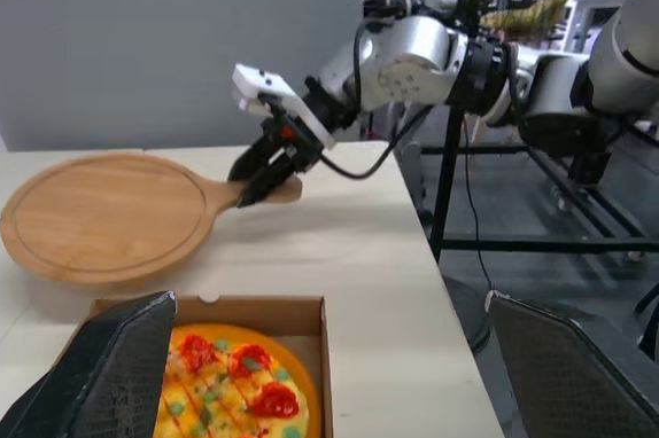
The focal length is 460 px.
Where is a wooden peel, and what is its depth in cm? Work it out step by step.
Location: (109, 219)
Edge pixels: (0, 219), (214, 219)
Apparent size = 214 - 0 = 214 px
Real size ≈ 18.8 cm
Depth = focal length * real size / apparent size = 460 * 18.8 / 214 = 40.4 cm
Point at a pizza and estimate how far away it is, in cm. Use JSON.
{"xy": [237, 431], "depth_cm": 28.1}
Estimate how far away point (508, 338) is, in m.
0.094
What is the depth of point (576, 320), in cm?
7.4
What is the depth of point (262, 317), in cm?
36.3
